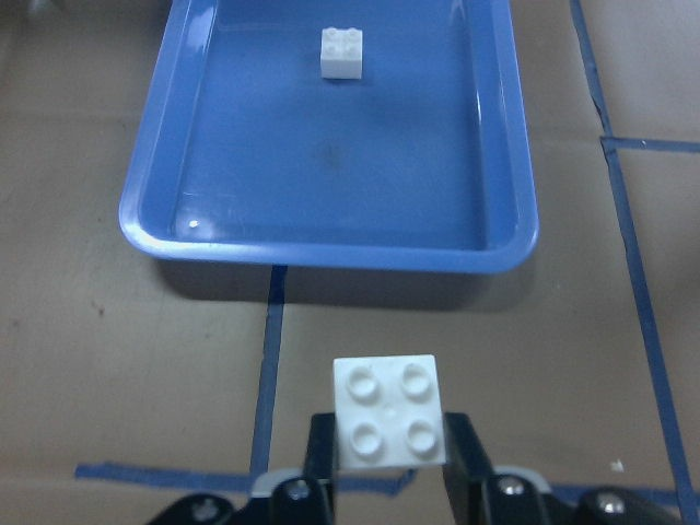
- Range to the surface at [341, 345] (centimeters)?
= 31.3
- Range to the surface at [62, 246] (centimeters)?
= 33.9
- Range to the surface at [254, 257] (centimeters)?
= 30.3
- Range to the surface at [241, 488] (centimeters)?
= 27.8
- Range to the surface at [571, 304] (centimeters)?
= 32.9
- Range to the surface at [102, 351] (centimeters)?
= 30.9
